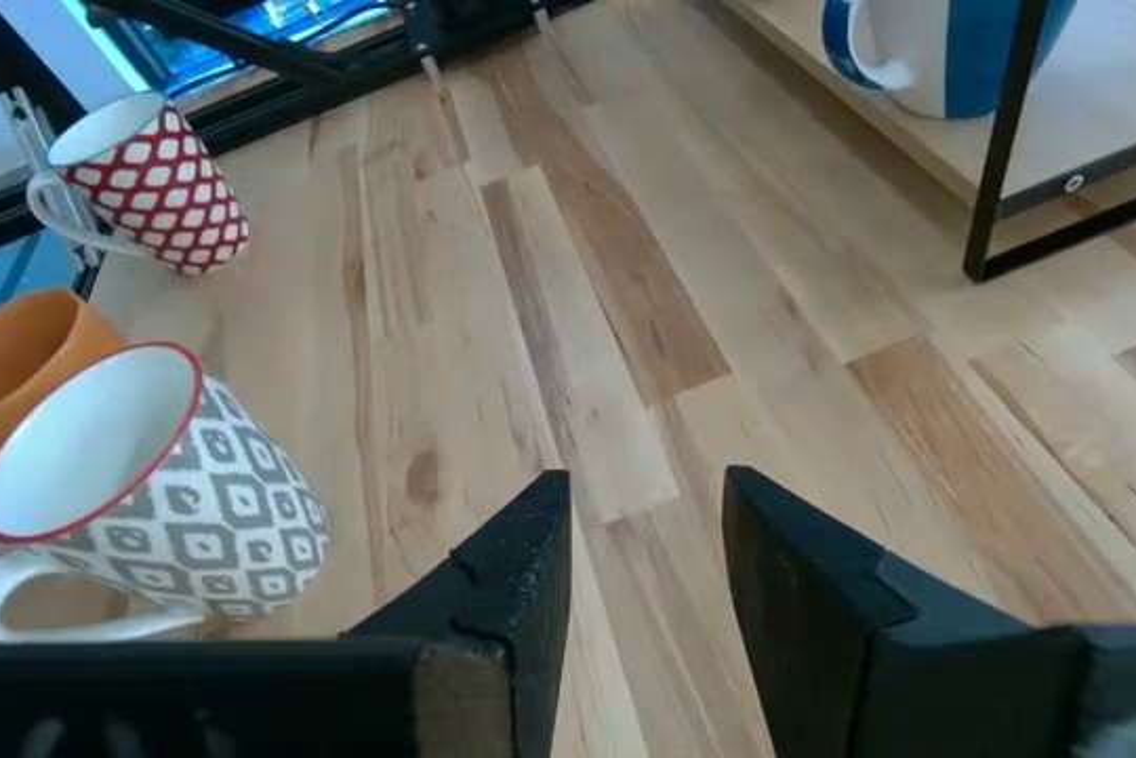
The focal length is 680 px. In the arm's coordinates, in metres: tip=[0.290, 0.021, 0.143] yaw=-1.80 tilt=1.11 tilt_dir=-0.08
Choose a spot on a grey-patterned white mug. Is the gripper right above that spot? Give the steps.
Grey-patterned white mug: at (144, 491)
Spot straight below the gripper: (754, 744)
Error right in the image ≈ -0.175 m
Error up in the image ≈ 0.061 m
Image right, in the arm's axes = (cos(yaw), sin(yaw)) = (cos(-1.80), sin(-1.80)) = (-0.227, -0.974)
Image up, in the arm's axes = (-sin(yaw), cos(yaw)) = (0.974, -0.227)
Move = error right * image right + error up * image up = -0.175 * (-0.227, -0.974) + 0.061 * (0.974, -0.227) = (0.099, 0.157) m
Target = tip + move = (0.290, 0.021) + (0.099, 0.157) = (0.389, 0.178) m
Distance to move = sqrt(0.099^2 + 0.157^2) = 0.186 m
Lined up (within 0.02 m)? 0.186 >= 0.02, so no
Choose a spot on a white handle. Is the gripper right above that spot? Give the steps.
White handle: at (22, 565)
Spot straight below the gripper: (754, 744)
Error right in the image ≈ -0.221 m
Error up in the image ≈ 0.043 m
Image right, in the arm's axes = (cos(yaw), sin(yaw)) = (cos(-1.80), sin(-1.80)) = (-0.227, -0.974)
Image up, in the arm's axes = (-sin(yaw), cos(yaw)) = (0.974, -0.227)
Move = error right * image right + error up * image up = -0.221 * (-0.227, -0.974) + 0.043 * (0.974, -0.227) = (0.092, 0.205) m
Target = tip + move = (0.290, 0.021) + (0.092, 0.205) = (0.382, 0.226) m
Distance to move = sqrt(0.092^2 + 0.205^2) = 0.225 m
Lined up (within 0.02 m)? 0.225 >= 0.02, so no
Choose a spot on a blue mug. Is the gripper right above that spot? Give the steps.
Blue mug: at (943, 38)
Spot straight below the gripper: (754, 744)
Error right in the image ≈ 0.123 m
Error up in the image ≈ 0.229 m
Image right, in the arm's axes = (cos(yaw), sin(yaw)) = (cos(-1.80), sin(-1.80)) = (-0.227, -0.974)
Image up, in the arm's axes = (-sin(yaw), cos(yaw)) = (0.974, -0.227)
Move = error right * image right + error up * image up = 0.123 * (-0.227, -0.974) + 0.229 * (0.974, -0.227) = (0.195, -0.172) m
Target = tip + move = (0.290, 0.021) + (0.195, -0.172) = (0.485, -0.151) m
Distance to move = sqrt(0.195^2 + (-0.172)^2) = 0.260 m
Lined up (within 0.02 m)? 0.260 >= 0.02, so no
